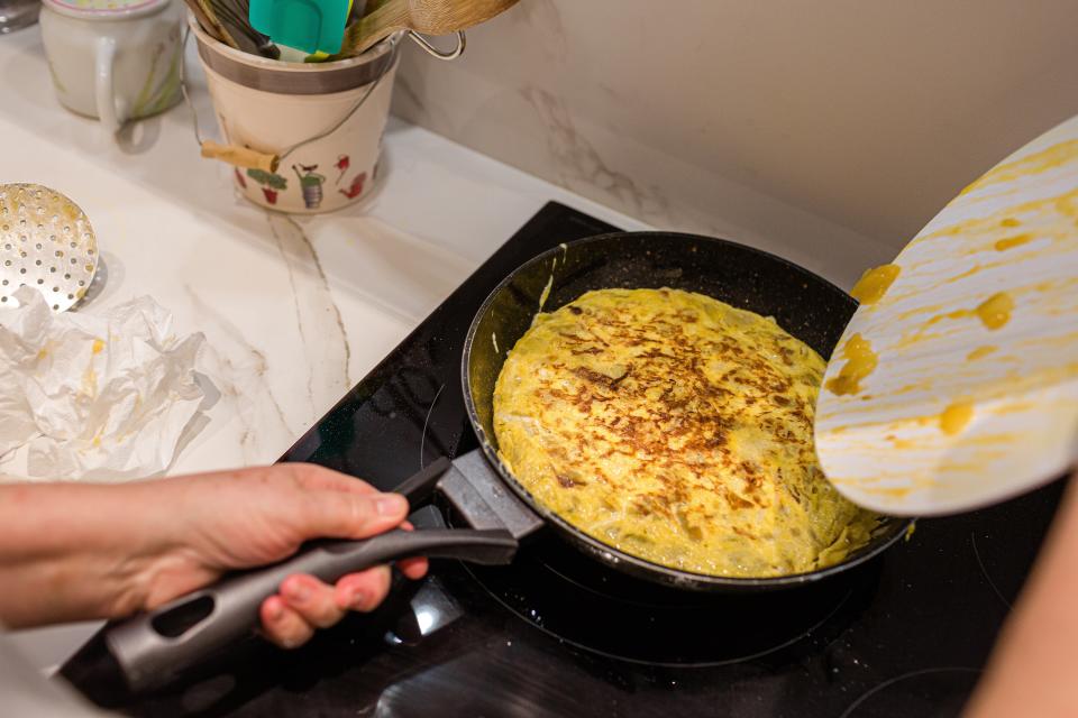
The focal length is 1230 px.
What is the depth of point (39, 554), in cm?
51.3
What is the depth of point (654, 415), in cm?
72.4
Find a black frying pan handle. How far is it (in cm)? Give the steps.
Position in the image: (246, 592)
Edges: (111, 653), (505, 532)
Apparent span = √((505 − 111)² + (653 − 532)²) = 412 px
Real span ≈ 18.1 cm
Distance = focal length × real span ÷ apparent span = 1230 × 18.1 ÷ 412 = 54.0 cm
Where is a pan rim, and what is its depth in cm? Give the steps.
Position in the image: (602, 546)
Edges: (491, 291), (780, 587)
Apparent span = √((780 − 491)² + (587 − 291)²) = 414 px
Real span ≈ 20.1 cm
Distance = focal length × real span ÷ apparent span = 1230 × 20.1 ÷ 414 = 59.7 cm
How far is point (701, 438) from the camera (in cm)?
71.4
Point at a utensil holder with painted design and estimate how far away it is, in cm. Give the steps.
Position in the image: (303, 122)
Edges: (202, 66), (377, 158)
Apparent span = √((377 − 202)² + (158 − 66)²) = 198 px
Real span ≈ 12.8 cm
Distance = focal length × real span ÷ apparent span = 1230 × 12.8 ÷ 198 = 79.5 cm
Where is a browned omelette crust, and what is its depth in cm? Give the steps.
Position in the image: (676, 434)
Edges: (514, 347), (868, 532)
Apparent span = √((868 − 514)² + (532 − 347)²) = 399 px
Real span ≈ 23.2 cm
Distance = focal length × real span ÷ apparent span = 1230 × 23.2 ÷ 399 = 71.5 cm
